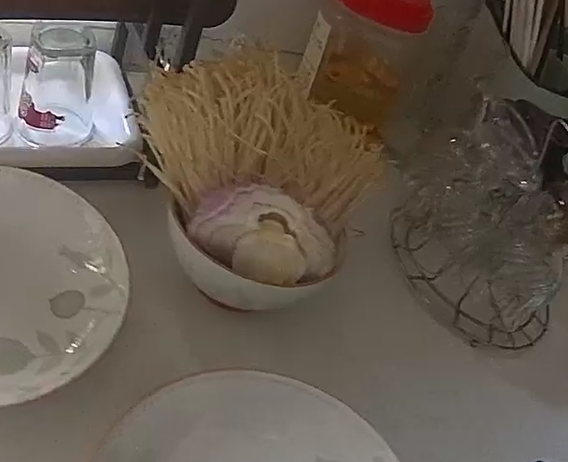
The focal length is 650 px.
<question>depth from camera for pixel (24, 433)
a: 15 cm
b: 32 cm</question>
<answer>b: 32 cm</answer>
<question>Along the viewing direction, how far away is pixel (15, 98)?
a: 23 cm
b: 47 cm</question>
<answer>b: 47 cm</answer>
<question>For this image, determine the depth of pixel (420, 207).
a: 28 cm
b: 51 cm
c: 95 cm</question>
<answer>b: 51 cm</answer>
